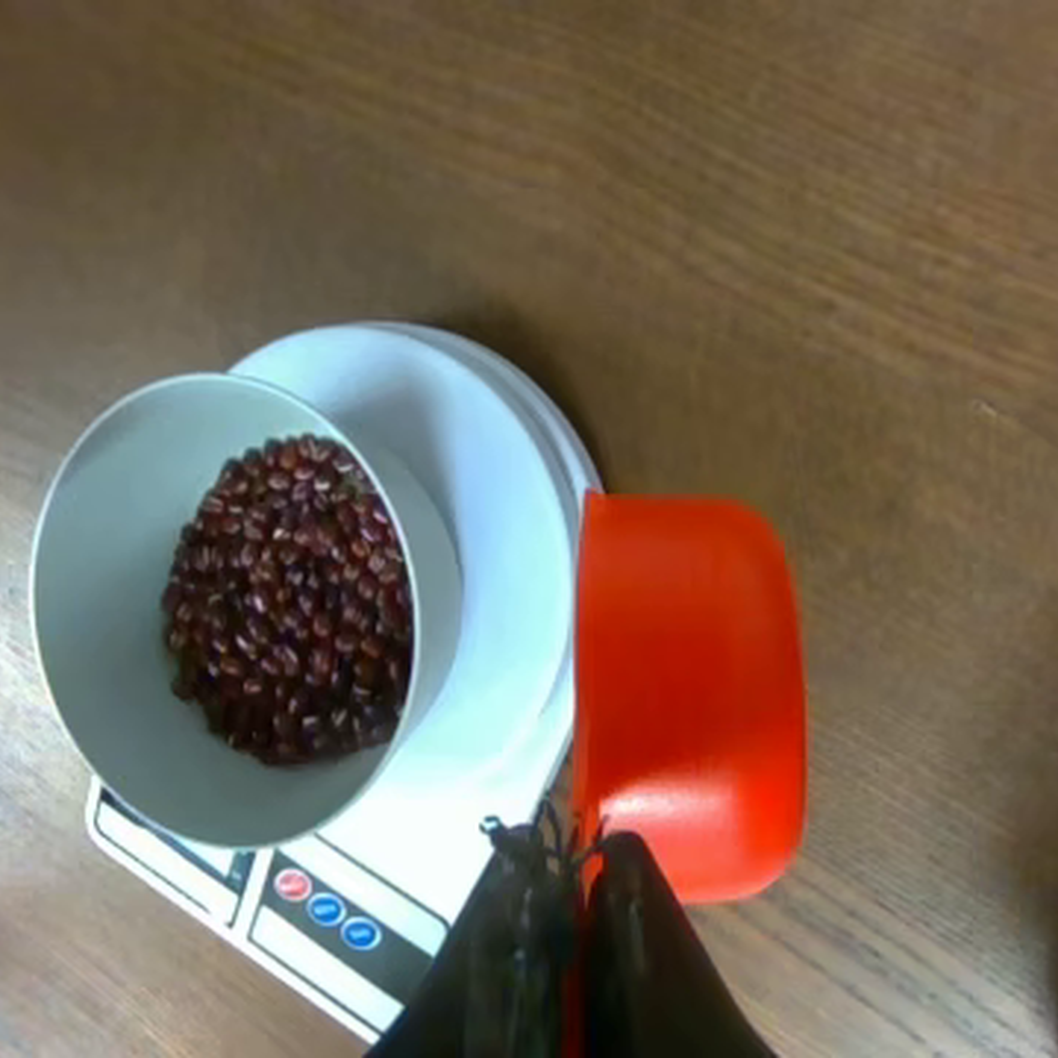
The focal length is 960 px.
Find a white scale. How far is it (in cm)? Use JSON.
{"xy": [333, 906], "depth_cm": 31.1}
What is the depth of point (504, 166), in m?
0.298
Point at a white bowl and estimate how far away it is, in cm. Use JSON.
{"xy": [142, 465], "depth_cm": 26.5}
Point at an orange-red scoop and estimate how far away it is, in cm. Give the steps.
Position in the image: (692, 665)
Edge pixels: (577, 697), (803, 697)
Size in pixels = 803 - 577 = 226 px
Actual size ≈ 2.6 cm
Depth = focal length × actual size / size in pixels = 960 × 2.6 / 226 = 11.0 cm
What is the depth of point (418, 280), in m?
0.309
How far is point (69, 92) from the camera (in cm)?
35.3
